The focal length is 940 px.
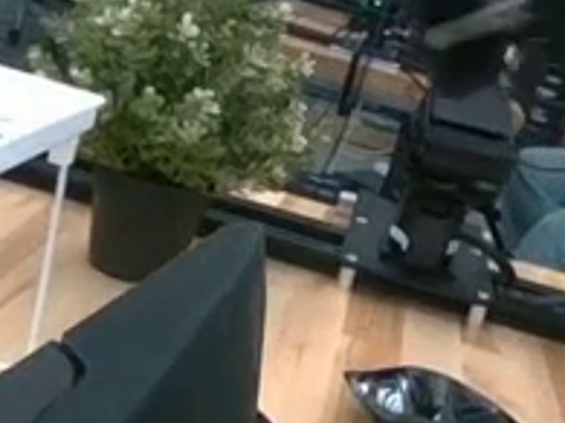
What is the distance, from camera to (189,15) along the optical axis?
602mm

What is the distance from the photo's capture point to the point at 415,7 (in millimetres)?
470

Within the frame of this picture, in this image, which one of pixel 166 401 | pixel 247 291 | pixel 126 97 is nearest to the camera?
pixel 166 401

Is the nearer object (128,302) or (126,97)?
(128,302)

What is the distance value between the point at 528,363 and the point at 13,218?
15.87 inches

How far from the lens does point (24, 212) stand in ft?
2.465

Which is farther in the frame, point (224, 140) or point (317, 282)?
point (317, 282)

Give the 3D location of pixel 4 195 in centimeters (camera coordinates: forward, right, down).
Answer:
(77.4, -22.0, -1.5)

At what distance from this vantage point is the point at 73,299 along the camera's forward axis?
0.633 metres

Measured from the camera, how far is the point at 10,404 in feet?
0.223

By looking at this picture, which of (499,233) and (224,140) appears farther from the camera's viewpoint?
(499,233)

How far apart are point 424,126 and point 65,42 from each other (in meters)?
0.286

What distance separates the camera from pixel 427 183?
0.766 meters

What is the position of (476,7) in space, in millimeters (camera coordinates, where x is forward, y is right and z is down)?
(444, 95, -99)

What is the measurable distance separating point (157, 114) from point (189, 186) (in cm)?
6.4

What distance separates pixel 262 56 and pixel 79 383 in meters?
0.554

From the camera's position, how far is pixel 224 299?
8.6 centimetres

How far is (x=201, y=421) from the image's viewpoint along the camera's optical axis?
8.2 centimetres

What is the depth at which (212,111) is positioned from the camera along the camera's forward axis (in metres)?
0.591

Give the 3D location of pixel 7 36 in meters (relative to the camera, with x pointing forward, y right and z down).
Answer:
(4.236, -1.216, -0.788)

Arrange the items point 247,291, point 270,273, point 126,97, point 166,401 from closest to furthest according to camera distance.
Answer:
point 166,401 → point 247,291 → point 126,97 → point 270,273

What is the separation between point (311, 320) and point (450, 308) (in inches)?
5.57

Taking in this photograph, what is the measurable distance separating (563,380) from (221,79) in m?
0.336
